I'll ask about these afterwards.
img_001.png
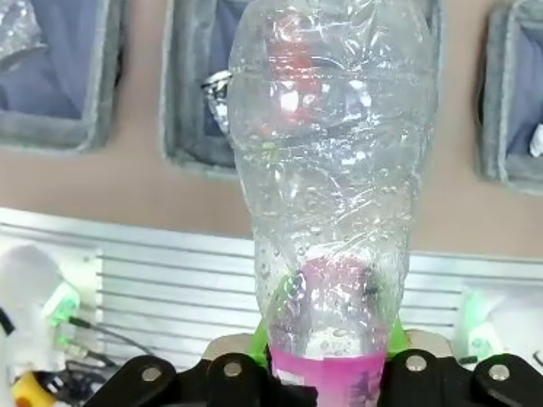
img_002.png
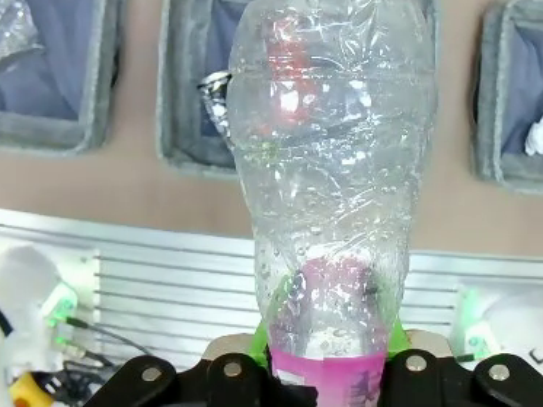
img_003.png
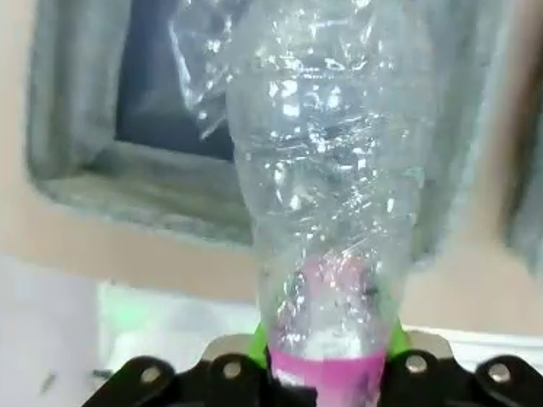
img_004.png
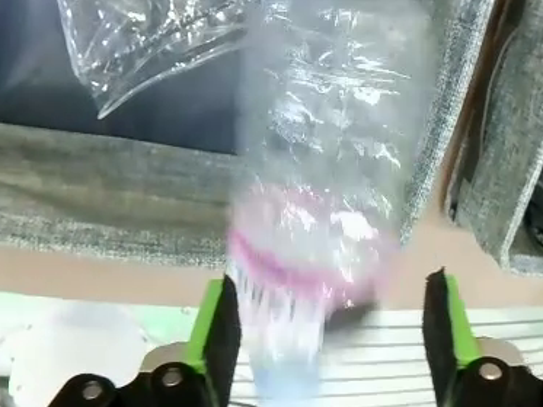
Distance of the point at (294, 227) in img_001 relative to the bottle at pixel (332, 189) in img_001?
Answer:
0.4 inches
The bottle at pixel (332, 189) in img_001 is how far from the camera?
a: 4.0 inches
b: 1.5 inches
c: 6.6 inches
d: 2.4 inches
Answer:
a: 4.0 inches
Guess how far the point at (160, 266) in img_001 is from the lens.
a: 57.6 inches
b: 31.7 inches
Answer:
b: 31.7 inches
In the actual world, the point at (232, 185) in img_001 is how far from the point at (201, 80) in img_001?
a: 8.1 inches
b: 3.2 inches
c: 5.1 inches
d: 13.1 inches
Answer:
c: 5.1 inches
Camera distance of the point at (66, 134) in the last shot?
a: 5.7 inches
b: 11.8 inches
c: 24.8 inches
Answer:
b: 11.8 inches
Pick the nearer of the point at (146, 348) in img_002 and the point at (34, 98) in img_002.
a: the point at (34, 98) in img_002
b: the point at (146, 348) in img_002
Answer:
a: the point at (34, 98) in img_002
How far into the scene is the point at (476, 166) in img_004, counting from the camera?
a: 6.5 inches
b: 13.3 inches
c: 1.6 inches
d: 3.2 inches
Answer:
b: 13.3 inches
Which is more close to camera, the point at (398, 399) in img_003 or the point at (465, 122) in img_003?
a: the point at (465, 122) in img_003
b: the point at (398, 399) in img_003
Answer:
b: the point at (398, 399) in img_003
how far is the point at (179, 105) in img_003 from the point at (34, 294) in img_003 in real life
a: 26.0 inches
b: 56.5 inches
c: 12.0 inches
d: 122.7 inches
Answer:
b: 56.5 inches
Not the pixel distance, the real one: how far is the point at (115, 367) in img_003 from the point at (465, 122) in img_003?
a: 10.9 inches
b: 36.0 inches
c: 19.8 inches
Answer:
c: 19.8 inches
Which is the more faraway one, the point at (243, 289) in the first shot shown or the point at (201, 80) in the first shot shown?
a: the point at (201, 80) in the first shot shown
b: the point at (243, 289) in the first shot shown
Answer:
b: the point at (243, 289) in the first shot shown
